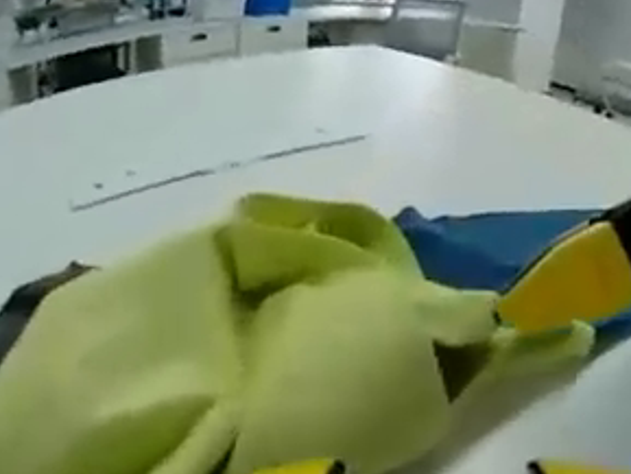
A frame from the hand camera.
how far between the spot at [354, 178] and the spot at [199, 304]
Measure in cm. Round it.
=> about 22 cm
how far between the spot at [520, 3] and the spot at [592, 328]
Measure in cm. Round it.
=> about 447 cm
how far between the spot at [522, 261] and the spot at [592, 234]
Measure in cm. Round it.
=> about 15 cm
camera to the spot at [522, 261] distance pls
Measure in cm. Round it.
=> about 26 cm
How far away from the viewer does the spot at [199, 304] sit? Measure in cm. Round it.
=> about 18 cm
